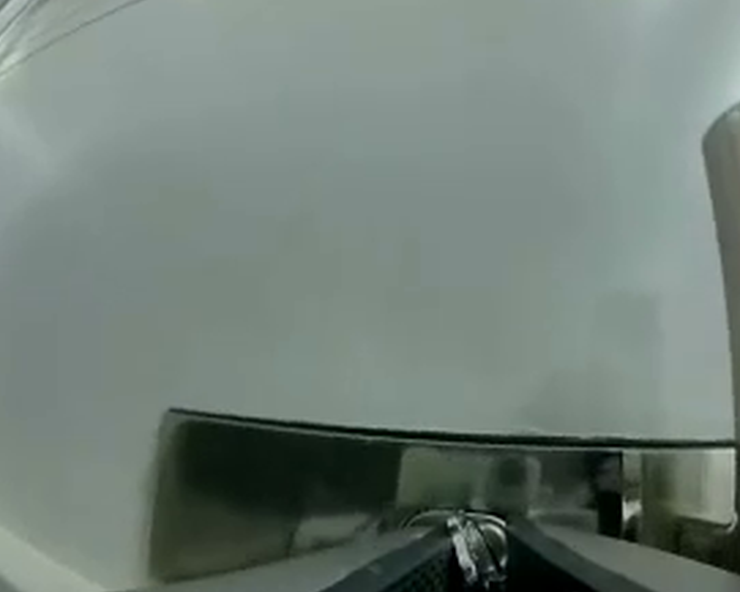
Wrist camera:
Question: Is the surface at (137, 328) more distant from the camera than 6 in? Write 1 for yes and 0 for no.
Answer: 1

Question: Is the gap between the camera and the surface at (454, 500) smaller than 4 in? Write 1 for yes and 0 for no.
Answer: 0

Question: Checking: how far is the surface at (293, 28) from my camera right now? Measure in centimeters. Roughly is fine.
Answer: 27 cm.

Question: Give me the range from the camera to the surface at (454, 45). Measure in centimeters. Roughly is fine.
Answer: Its depth is about 22 cm.

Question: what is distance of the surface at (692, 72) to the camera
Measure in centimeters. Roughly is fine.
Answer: Maybe 17 cm.

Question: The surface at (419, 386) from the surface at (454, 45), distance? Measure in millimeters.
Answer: approx 198 mm

